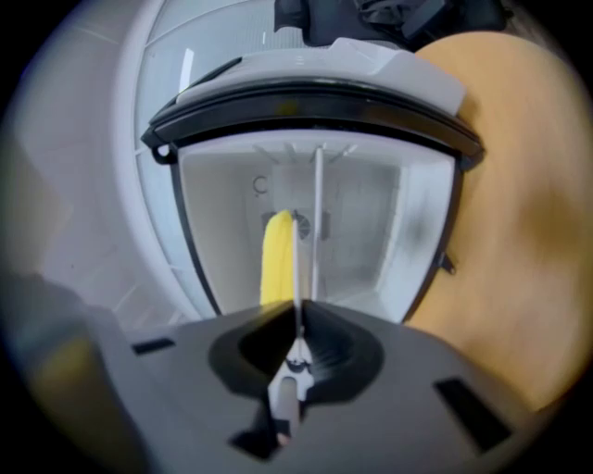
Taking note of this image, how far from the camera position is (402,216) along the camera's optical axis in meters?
0.270

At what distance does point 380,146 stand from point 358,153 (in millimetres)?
44

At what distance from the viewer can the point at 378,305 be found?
0.324 m

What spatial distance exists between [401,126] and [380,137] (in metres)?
0.030

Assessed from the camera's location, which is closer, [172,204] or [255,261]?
[255,261]

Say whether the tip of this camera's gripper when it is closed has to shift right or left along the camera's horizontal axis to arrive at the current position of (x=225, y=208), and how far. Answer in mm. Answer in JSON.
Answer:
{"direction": "left", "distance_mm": 144}

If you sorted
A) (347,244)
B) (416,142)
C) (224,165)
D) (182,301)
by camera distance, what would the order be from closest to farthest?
(416,142)
(224,165)
(347,244)
(182,301)

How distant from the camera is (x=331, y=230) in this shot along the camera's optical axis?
15.68 inches

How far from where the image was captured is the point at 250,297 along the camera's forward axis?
0.362m

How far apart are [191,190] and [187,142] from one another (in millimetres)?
68

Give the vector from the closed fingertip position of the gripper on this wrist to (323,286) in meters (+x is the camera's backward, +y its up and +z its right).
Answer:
(-0.310, -0.114, 0.085)

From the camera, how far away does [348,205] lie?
0.368m

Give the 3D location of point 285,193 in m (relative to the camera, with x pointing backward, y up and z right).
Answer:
(-0.361, 0.107, -0.034)

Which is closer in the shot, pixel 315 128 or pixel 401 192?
pixel 315 128

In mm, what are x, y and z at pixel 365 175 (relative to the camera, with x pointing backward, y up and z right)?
(-333, 152, 176)

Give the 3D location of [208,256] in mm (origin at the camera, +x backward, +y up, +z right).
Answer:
(-217, -41, -157)

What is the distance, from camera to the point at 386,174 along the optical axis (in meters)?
0.314

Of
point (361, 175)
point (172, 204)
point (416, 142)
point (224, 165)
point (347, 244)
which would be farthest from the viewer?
point (172, 204)

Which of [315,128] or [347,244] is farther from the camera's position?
[347,244]

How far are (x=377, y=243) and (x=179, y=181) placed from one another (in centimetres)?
48.1

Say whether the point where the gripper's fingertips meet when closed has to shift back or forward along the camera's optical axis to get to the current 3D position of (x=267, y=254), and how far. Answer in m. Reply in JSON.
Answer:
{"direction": "forward", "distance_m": 0.038}

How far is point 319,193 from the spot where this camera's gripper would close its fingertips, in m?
0.146

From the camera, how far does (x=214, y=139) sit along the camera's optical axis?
13.8cm

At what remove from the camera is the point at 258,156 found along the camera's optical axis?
0.692 feet

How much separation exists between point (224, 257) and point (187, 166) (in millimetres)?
182

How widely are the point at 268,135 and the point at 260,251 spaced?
343mm

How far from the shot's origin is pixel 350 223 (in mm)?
387
